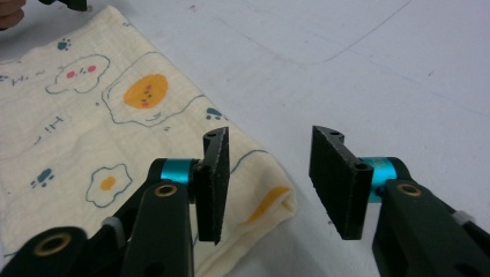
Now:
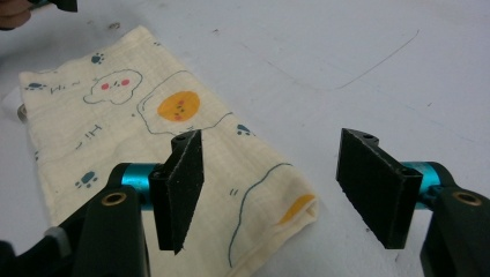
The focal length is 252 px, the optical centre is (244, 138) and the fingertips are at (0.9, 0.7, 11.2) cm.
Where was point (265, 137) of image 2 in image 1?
[239, 121]
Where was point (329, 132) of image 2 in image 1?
[313, 111]
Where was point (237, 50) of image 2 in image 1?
[214, 26]
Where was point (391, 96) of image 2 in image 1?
[385, 67]
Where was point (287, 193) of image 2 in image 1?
[258, 186]
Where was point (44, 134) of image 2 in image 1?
[2, 129]
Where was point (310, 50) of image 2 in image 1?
[294, 20]
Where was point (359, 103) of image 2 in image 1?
[349, 77]
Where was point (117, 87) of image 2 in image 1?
[83, 74]
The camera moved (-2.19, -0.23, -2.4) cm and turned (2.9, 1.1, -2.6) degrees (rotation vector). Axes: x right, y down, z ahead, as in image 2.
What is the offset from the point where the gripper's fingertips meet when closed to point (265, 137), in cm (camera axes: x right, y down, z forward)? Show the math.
Same point in image 1: (239, 121)
Lens distortion: small
Without the rotation = (239, 121) rotated by (-2.9, -1.1, 2.6) degrees = (235, 133)
Parallax in x = 235 - 265 = -30 px
Pixels from centre = 235 - 244 = -9 px
Depth = (focal length * move right - pixels from centre * move ahead) / parallax = (252 * (-2.19) - (-9) * (-2.4)) / (-30) = (-551.88 - 21.6) / (-30) = -573.48 / (-30) = 19.1 cm
Right of the camera = (x - centre x) * depth / focal length = (265 - 244) * 19.1 / 252 = 1.6 cm
Down from the camera = (y - centre y) * depth / focal length = (137 - 138) * 19.1 / 252 = -0.1 cm
Offset = (right, down, depth) - fingertips = (1.6, -0.1, 19.1) - (0.9, 0.7, 11.2) = (0.7, -0.8, 7.9) cm
Between the fingers? no
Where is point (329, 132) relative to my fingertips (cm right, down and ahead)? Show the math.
Same point in image 1: (313, 111)
Lens distortion: small
Without the rotation = (313, 111) rotated by (-2.9, -1.1, 2.6) degrees = (308, 127)
Parallax in x = 308 - 329 = -21 px
Pixels from centre = 308 - 244 = 64 px
Depth = (focal length * move right - pixels from centre * move ahead) / parallax = (252 * (-2.19) - 64 * (-2.4)) / (-21) = (-551.88 - (-153.6)) / (-21) = -398.28 / (-21) = 19.0 cm
Right of the camera = (x - centre x) * depth / focal length = (329 - 244) * 19.0 / 252 = 6.4 cm
Down from the camera = (y - centre y) * depth / focal length = (132 - 138) * 19.0 / 252 = -0.5 cm
Offset = (right, down, depth) - fingertips = (6.4, -0.5, 19.0) - (0.9, 0.7, 11.2) = (5.5, -1.2, 7.8) cm
Between the fingers? no
